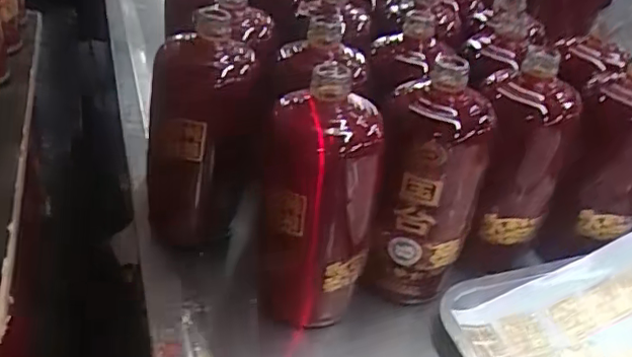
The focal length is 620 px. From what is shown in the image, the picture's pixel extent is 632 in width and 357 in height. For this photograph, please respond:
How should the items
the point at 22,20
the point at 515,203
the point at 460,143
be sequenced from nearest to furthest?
1. the point at 460,143
2. the point at 515,203
3. the point at 22,20

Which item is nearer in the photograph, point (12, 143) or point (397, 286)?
point (397, 286)

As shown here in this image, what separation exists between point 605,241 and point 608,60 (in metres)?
0.178

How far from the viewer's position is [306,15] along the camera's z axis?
617mm

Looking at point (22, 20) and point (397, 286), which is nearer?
point (397, 286)

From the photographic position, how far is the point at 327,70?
413 millimetres

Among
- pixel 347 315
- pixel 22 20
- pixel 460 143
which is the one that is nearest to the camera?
pixel 460 143

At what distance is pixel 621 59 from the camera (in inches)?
22.76

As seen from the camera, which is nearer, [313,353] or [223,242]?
[313,353]

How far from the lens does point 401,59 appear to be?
540 mm

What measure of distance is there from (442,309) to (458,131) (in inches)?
5.44

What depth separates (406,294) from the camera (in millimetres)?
488

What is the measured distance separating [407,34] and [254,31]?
13.3 centimetres

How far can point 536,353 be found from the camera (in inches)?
18.21

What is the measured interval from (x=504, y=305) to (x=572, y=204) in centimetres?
11.1

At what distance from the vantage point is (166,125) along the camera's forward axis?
0.458 metres

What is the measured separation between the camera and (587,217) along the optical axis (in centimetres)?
52.3

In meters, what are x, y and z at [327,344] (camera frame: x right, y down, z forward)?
(0.009, 0.123, 0.457)

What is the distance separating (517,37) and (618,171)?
0.145 meters

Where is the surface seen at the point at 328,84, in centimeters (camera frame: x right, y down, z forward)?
(0.8, -6.2, 40.6)

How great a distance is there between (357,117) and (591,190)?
245 mm

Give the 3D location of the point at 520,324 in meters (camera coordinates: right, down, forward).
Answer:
(0.160, 0.114, 0.482)

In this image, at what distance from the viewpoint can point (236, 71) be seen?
479 mm
